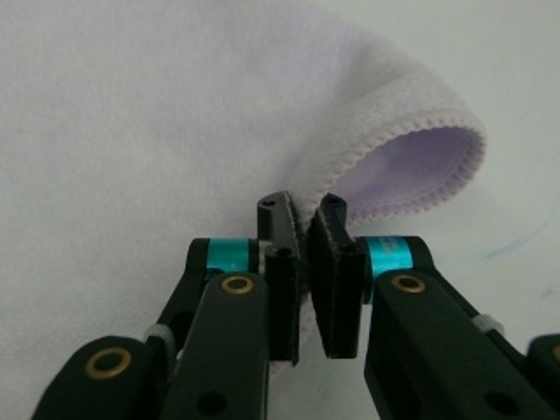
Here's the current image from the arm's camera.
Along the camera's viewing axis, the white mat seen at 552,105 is 13.6 centimeters out.
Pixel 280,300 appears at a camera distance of 8.0 centimeters.
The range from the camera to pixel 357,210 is 10.2 centimeters.
